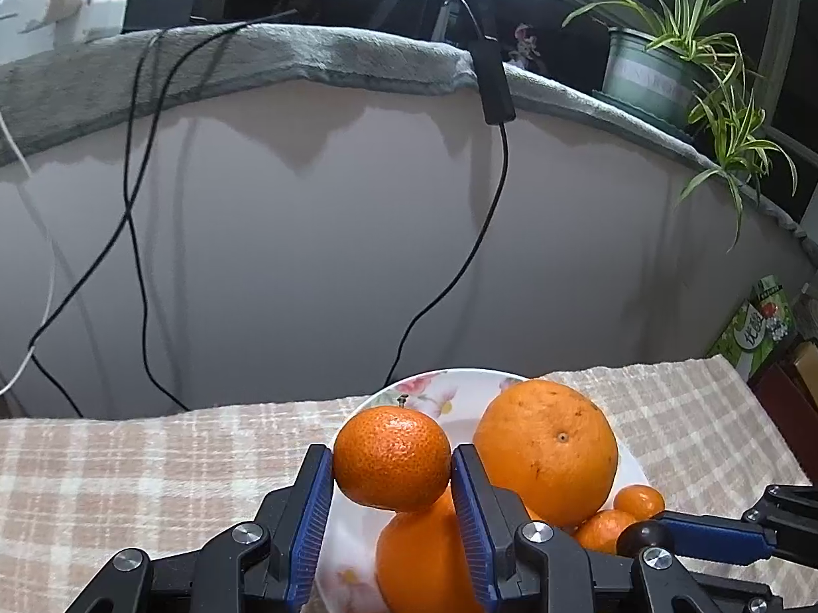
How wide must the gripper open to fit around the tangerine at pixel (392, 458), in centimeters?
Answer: 3.5 centimeters
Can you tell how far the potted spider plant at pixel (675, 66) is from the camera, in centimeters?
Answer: 29.8 centimeters
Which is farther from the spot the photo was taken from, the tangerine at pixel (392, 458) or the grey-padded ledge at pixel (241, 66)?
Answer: the grey-padded ledge
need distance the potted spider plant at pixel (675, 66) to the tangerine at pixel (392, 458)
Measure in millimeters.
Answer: 523 millimeters
